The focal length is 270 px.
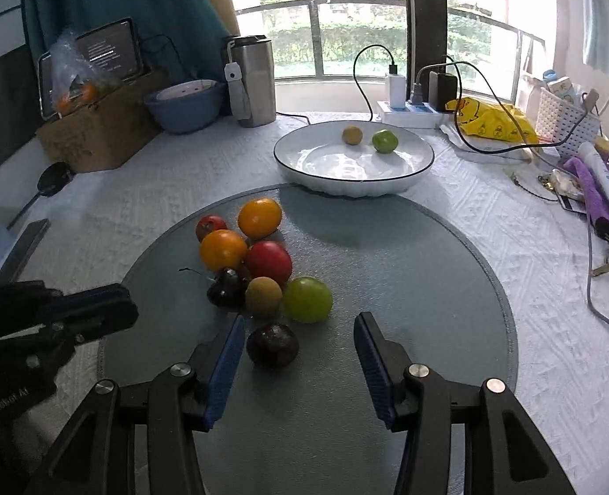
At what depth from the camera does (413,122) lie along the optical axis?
1.251 feet

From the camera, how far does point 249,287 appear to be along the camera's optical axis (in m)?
0.167

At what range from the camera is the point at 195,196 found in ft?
0.958

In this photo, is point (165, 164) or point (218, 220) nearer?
point (218, 220)

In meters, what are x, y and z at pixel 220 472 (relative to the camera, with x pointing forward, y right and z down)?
(0.103, -0.044, 0.122)

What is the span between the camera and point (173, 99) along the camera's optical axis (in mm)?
367

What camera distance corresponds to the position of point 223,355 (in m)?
0.087

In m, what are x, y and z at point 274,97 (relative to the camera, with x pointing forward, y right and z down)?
(0.419, -0.051, -0.261)

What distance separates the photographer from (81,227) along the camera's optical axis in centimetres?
27.4

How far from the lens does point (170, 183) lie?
32.0 centimetres

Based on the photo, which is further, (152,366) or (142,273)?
(142,273)

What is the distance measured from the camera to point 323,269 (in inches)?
7.83

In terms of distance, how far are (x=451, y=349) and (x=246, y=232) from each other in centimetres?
17.3

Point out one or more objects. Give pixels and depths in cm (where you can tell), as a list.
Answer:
- dark plum [272, 344]: 13.6 cm
- green fruit [308, 298]: 15.7 cm
- white plate [294, 165]

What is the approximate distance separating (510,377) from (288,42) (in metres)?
2.083

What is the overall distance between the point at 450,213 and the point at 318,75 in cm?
186.1

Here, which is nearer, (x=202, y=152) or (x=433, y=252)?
(x=433, y=252)

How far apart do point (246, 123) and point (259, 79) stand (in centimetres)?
8.1
